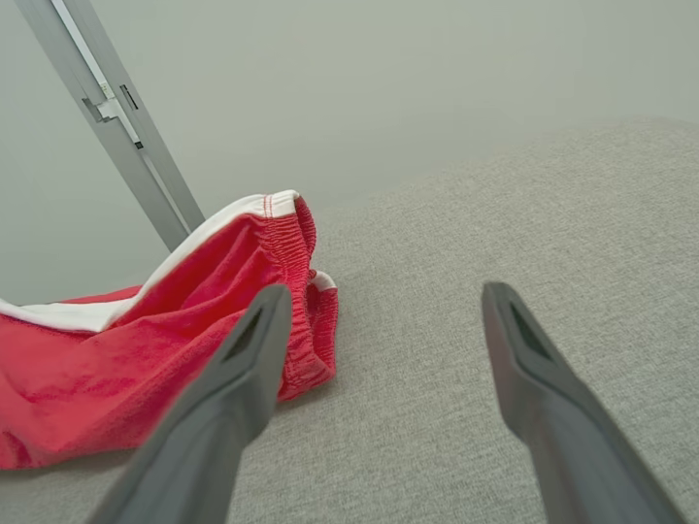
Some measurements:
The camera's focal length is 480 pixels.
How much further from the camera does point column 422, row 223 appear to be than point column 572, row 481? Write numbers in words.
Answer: Three hundred millimetres.
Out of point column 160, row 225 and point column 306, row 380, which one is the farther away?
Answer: Point column 160, row 225.
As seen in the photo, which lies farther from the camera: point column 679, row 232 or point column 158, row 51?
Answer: Point column 158, row 51.
